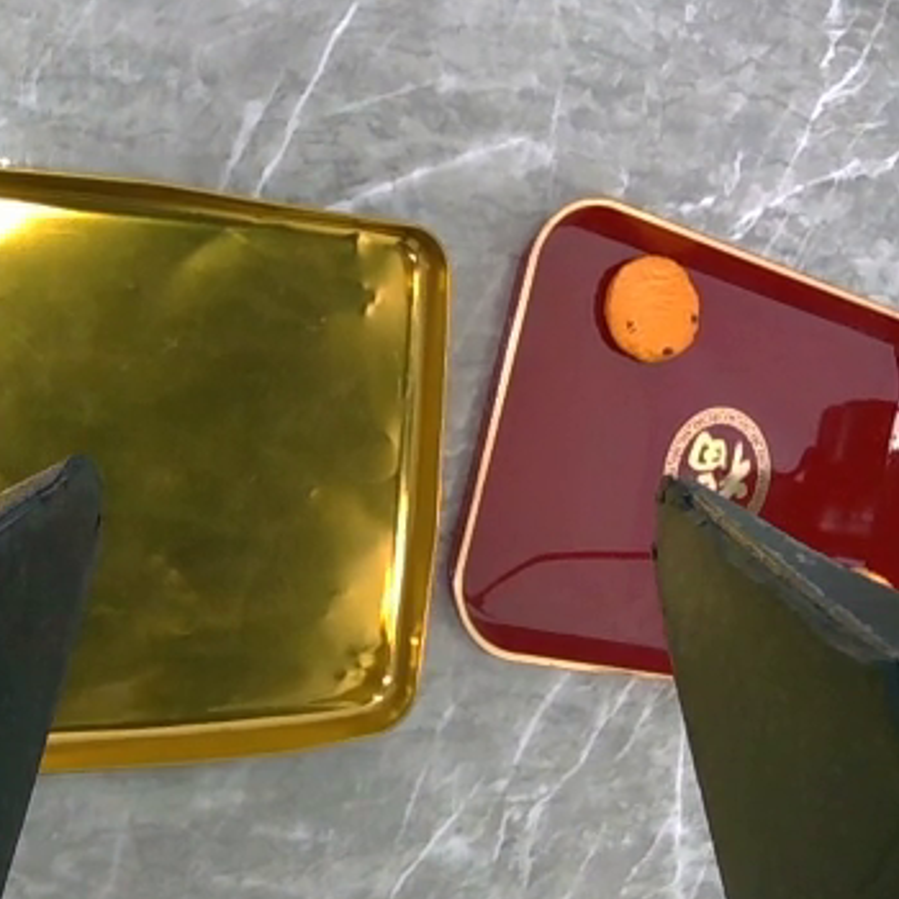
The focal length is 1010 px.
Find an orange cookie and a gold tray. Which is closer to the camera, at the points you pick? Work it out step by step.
Orange cookie: pixel (651, 306), depth: about 38.6 cm
Gold tray: pixel (147, 445), depth: about 31.8 cm
Comparison: 31.8 < 38.6
Closer to the camera: gold tray
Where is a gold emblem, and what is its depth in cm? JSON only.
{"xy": [717, 453], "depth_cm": 41.0}
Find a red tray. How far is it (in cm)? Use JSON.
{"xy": [802, 445], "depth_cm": 43.0}
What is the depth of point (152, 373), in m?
0.32
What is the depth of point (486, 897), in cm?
37.8
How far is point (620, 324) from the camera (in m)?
0.38
